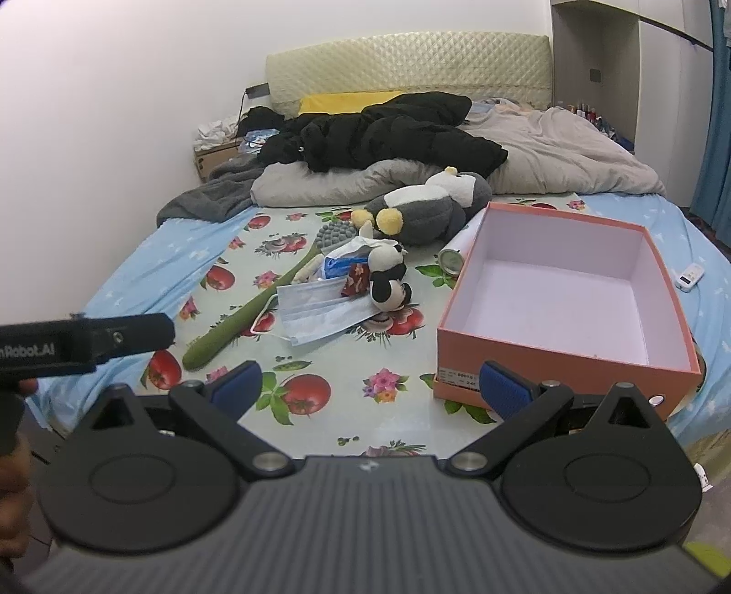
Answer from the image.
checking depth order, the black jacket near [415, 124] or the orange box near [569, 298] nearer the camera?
It looks like the orange box is nearer.
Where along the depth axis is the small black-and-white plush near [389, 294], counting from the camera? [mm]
It's 500 mm away.
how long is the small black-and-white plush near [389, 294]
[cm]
Looks like 10.7 cm.
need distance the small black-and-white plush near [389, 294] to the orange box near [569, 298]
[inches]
Estimated: 12.0 in.
